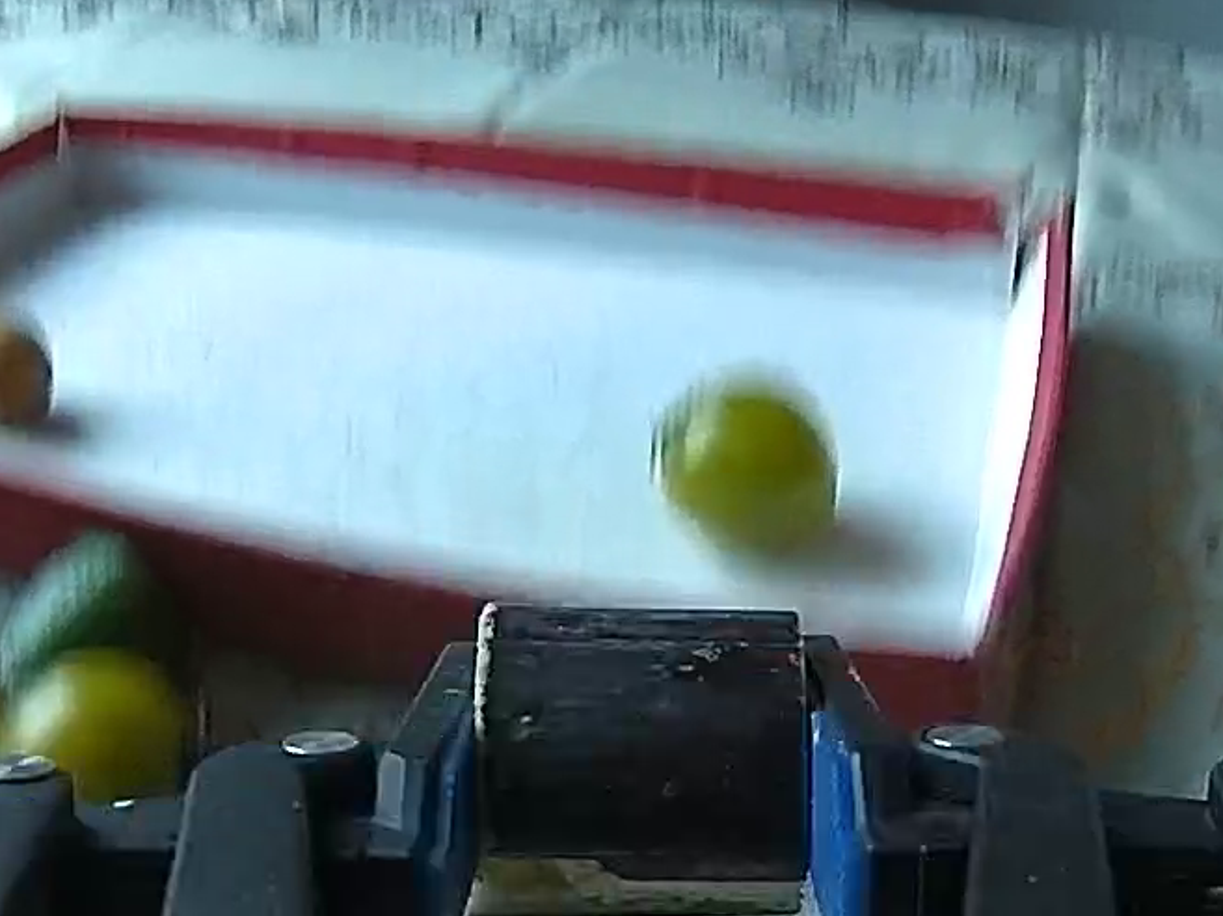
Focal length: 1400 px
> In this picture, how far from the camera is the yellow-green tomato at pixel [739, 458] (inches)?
10.7
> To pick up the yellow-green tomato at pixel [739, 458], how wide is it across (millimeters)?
36
